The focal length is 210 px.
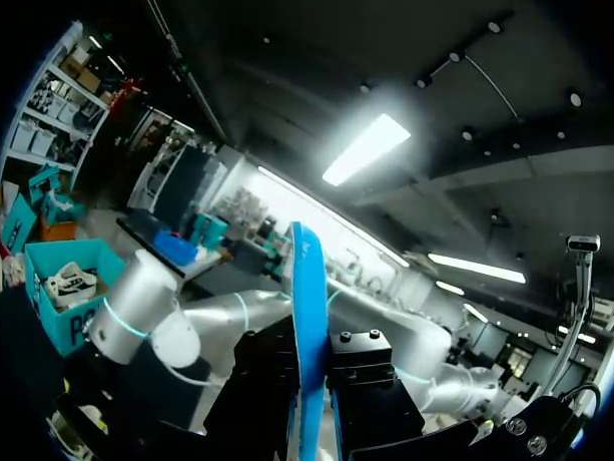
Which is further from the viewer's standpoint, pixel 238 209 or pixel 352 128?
pixel 238 209

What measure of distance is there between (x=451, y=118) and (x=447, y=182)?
86.4cm

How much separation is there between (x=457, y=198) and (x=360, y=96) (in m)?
2.15

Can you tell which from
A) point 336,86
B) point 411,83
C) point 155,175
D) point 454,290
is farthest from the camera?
point 454,290

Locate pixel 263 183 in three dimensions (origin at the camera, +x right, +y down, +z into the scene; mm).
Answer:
(-1106, -1199, 5289)

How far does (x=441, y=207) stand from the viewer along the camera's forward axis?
10.462 feet

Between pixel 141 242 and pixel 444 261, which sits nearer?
pixel 141 242

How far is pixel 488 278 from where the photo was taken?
3.73m

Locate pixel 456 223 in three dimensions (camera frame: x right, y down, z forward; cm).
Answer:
(276.6, -14.7, 323.4)

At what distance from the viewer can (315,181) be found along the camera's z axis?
513.6cm

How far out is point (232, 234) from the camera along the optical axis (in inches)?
190.31

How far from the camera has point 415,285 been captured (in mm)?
5068

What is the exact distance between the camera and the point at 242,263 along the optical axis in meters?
2.34

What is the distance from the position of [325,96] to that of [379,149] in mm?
1183

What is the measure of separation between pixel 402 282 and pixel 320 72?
5.04 metres

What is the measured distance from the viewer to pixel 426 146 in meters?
2.27

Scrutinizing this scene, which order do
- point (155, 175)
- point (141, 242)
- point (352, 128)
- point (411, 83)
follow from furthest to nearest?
1. point (155, 175)
2. point (352, 128)
3. point (411, 83)
4. point (141, 242)

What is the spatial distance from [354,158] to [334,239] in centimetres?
274.7

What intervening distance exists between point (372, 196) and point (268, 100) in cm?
270.6

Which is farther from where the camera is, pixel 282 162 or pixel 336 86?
pixel 282 162

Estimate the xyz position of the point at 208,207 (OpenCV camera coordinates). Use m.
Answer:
(-2.498, -0.588, 4.977)

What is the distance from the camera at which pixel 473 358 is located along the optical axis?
9.976 ft

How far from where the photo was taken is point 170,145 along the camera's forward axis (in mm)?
4002
